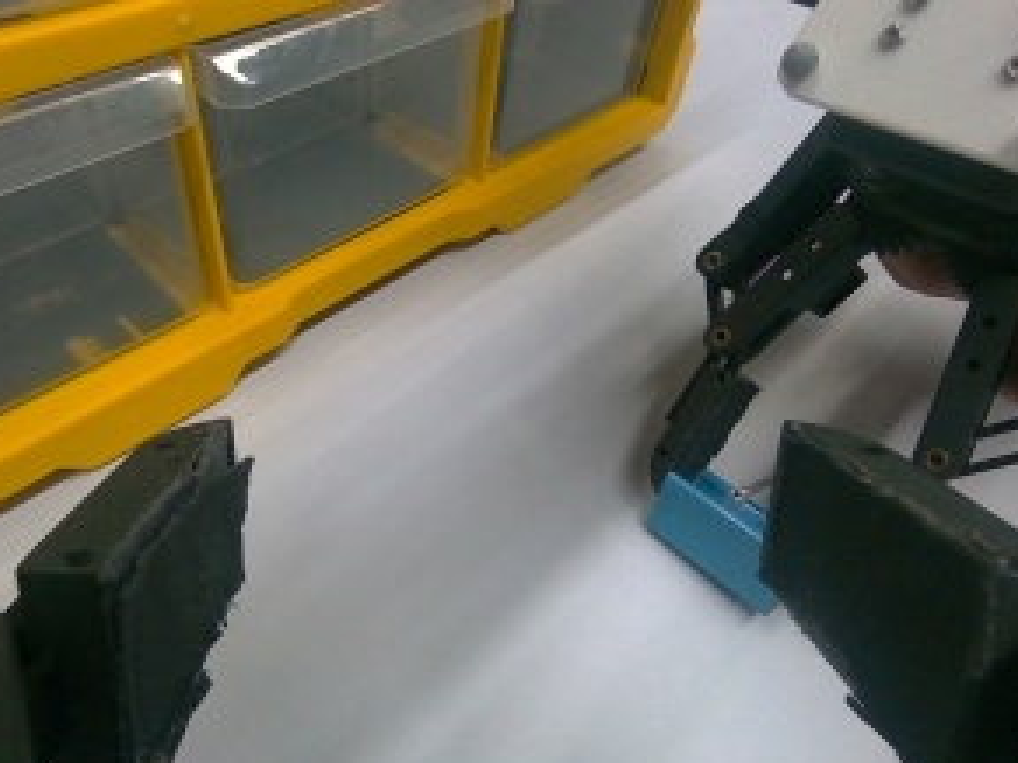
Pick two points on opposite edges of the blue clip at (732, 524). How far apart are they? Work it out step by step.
True size ≈ 2.3 cm
Endpoints: (701, 567), (751, 500)
Apparent size = √((751 - 701)² + (567 - 500)²) = 84 px
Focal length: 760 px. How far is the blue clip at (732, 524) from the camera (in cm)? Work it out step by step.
Distance from the camera = focal length × true size / apparent size = 760 × 2.3 / 84 = 20.8 cm
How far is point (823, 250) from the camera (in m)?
0.20
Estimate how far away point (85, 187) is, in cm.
18.9
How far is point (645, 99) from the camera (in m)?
0.36
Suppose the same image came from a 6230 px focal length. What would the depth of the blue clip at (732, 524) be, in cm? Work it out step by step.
Distance from the camera = focal length × true size / apparent size = 6230 × 2.3 / 84 = 170.6 cm
